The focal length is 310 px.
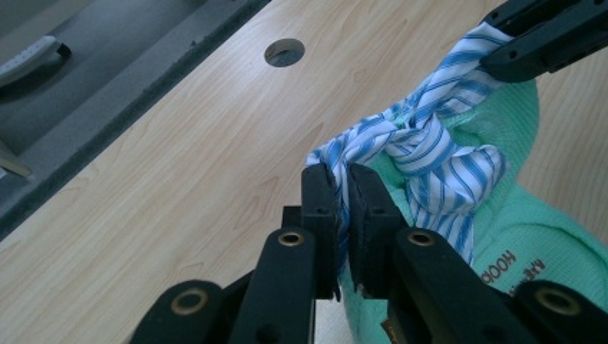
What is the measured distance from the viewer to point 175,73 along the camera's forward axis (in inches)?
47.93

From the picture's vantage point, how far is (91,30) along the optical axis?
138.7 cm

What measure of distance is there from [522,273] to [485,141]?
137mm

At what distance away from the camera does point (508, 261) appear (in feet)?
0.703

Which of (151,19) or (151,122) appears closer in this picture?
(151,122)

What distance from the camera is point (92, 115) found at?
3.721 ft

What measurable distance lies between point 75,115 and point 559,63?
141.0 cm

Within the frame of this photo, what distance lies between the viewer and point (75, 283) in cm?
26.7

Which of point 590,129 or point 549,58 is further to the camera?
point 590,129

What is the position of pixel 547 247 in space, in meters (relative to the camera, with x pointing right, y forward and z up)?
(0.170, 0.214, -0.053)

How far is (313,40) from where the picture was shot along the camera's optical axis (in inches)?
14.37

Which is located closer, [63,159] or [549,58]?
[549,58]

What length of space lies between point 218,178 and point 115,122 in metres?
1.037

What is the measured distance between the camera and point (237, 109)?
0.333 metres

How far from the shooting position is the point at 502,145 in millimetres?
133

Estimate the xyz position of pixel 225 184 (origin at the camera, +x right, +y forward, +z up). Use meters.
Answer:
(-0.072, 0.291, -0.012)

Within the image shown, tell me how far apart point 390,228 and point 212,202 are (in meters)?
0.235
